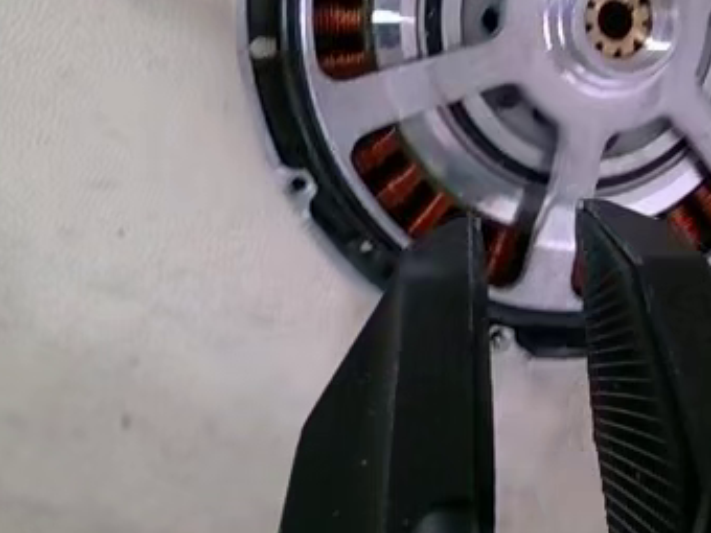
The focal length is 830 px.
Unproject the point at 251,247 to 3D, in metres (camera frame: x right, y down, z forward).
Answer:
(-0.016, -0.003, 0.136)

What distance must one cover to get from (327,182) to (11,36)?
51 mm

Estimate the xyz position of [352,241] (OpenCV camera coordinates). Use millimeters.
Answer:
(0, -4, 126)

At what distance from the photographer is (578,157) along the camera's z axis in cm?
11.8

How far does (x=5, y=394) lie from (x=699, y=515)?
0.11 m

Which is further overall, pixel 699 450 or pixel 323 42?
pixel 323 42

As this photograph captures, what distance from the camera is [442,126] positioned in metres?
0.12

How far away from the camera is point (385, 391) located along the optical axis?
6.9 centimetres

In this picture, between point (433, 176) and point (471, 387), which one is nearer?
point (471, 387)

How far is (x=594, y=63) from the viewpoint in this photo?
11.1 centimetres

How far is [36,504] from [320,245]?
0.06 metres

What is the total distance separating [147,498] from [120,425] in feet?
0.04

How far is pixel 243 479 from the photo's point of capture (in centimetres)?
14.7

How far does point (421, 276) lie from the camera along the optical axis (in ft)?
0.27

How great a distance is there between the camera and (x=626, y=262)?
7.9 cm

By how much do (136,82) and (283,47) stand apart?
0.086 feet

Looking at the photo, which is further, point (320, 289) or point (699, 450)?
point (320, 289)

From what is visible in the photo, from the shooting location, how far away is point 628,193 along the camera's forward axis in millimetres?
123

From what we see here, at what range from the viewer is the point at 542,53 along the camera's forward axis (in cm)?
11.2

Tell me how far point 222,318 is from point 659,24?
8.2cm

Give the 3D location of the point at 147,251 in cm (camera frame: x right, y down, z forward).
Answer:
(-3.3, -0.3, 13.6)
